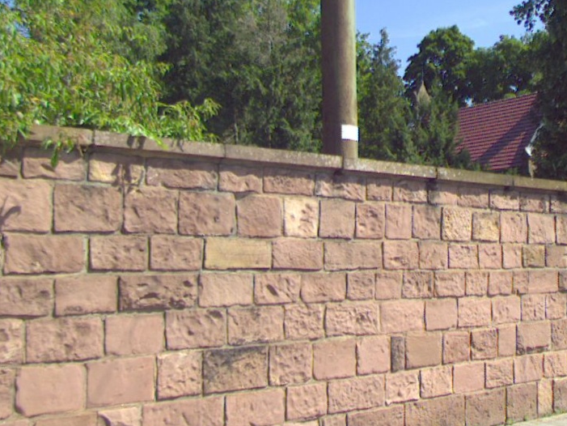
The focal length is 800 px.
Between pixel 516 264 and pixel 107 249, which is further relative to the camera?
pixel 516 264

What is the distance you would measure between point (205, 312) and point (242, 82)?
2188cm

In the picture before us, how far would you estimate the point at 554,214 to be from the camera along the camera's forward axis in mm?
6716

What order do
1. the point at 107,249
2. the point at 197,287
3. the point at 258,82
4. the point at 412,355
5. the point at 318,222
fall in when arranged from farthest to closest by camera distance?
the point at 258,82, the point at 412,355, the point at 318,222, the point at 197,287, the point at 107,249

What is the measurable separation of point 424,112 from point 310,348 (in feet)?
85.3

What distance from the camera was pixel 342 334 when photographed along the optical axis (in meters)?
5.27

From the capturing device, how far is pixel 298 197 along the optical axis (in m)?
5.11

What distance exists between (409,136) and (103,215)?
2478cm

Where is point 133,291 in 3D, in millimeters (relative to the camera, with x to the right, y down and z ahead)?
(-808, 410, 4414)

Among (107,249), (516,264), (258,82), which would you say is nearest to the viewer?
(107,249)

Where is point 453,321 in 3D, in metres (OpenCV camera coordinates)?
(1.28, 0.79, 5.91)

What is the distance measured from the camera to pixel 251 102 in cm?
2522

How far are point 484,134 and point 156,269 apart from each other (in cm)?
4820

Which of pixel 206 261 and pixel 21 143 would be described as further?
pixel 206 261

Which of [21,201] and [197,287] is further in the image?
[197,287]

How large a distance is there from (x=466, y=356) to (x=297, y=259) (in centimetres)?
173

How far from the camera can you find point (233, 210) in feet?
15.9

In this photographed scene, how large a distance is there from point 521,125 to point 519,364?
4445 centimetres

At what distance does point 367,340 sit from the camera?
212 inches

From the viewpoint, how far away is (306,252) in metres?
5.13

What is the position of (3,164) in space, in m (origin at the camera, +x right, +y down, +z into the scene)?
(-1.37, -0.22, 4.08)

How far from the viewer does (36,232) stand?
414 cm

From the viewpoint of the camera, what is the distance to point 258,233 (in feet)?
16.3
